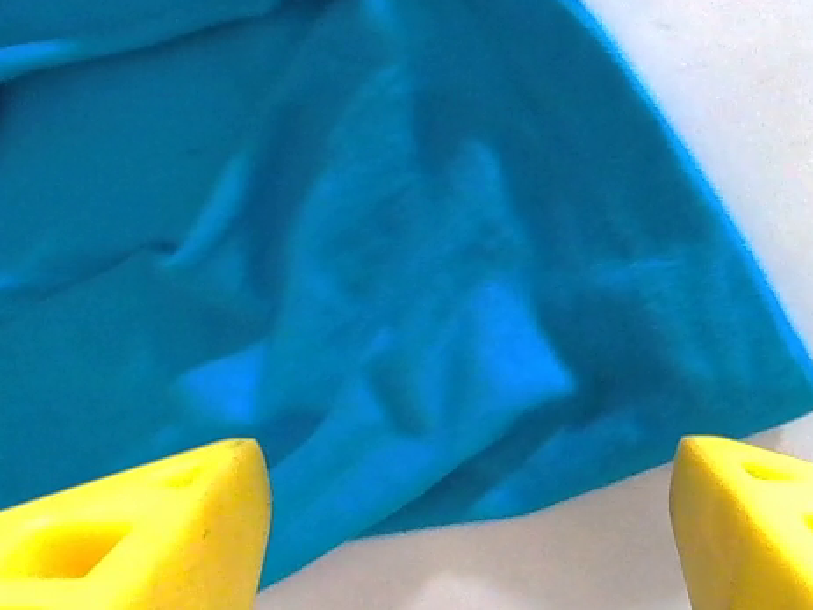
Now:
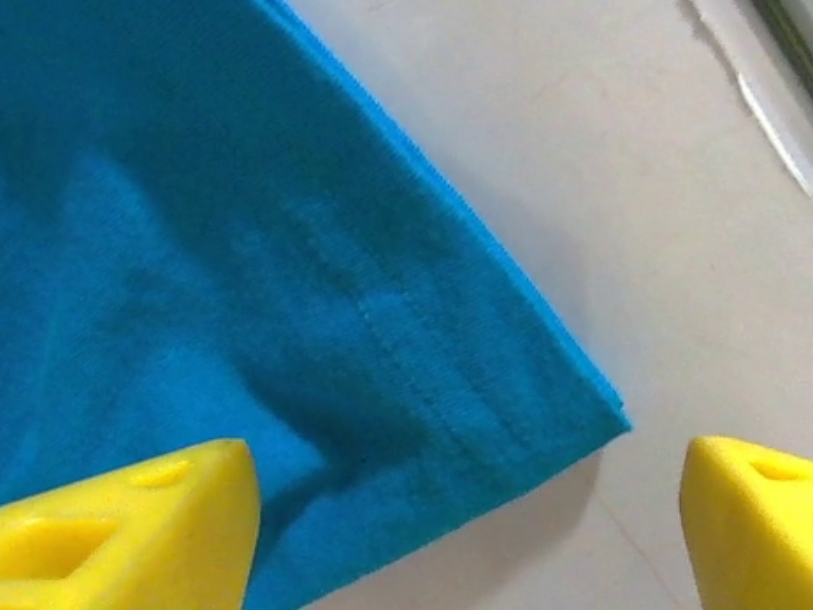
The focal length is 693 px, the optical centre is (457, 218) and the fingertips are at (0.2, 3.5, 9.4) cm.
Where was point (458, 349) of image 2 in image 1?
[694, 310]
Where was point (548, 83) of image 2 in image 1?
[808, 135]
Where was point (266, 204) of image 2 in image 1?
[581, 185]
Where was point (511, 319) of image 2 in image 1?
[739, 295]
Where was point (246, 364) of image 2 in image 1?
[542, 301]
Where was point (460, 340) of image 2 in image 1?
[697, 303]
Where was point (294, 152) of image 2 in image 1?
[608, 150]
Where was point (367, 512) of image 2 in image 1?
[606, 432]
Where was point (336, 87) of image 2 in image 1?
[645, 109]
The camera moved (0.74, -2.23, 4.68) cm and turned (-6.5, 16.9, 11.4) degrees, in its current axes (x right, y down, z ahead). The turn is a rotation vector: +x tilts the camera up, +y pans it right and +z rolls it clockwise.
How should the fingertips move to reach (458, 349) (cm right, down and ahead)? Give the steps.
In image 1: (694, 310)
Lens distortion: small
Without the rotation = (694, 310) rotated by (6.5, -16.9, -11.4) degrees = (486, 202)
Shift in y = 202 - 349 = -147 px
Pixels from centre = 202 - 218 = -16 px
Depth = (focal length * move down - pixels from centre * move ahead) / shift = (693 * (-2.23) - (-16) * 4.68) / (-147) = (-1545.39 - (-74.88)) / (-147) = -1470.51 / (-147) = 10.0 cm
Right of the camera = (x - centre x) * depth / focal length = (458 - 457) * 10.0 / 693 = 0.0 cm
Down from the camera = (y - centre y) * depth / focal length = (349 - 218) * 10.0 / 693 = 1.9 cm
From the fingertips = (right, down, depth) - fingertips = (0.0, 1.9, 10.0) - (0.2, 3.5, 9.4) = (-0.2, -1.6, 0.6) cm
Between the fingers? maybe
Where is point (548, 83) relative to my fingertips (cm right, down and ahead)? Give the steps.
In image 1: (808, 135)
Lens distortion: small
Without the rotation = (808, 135) rotated by (6.5, -16.9, -11.4) degrees = (556, 21)
Shift in y = 21 - 83 = -62 px
Pixels from centre = 21 - 218 = -197 px
Depth = (focal length * move down - pixels from centre * move ahead) / shift = (693 * (-2.23) - (-197) * 4.68) / (-62) = (-1545.39 - (-921.96)) / (-62) = -623.43 / (-62) = 10.1 cm
Right of the camera = (x - centre x) * depth / focal length = (548 - 457) * 10.1 / 693 = 1.3 cm
Down from the camera = (y - centre y) * depth / focal length = (83 - 218) * 10.1 / 693 = -2.0 cm
From the fingertips = (right, down, depth) - fingertips = (1.3, -2.0, 10.1) - (0.2, 3.5, 9.4) = (1.1, -5.5, 0.7) cm
Between the fingers? no
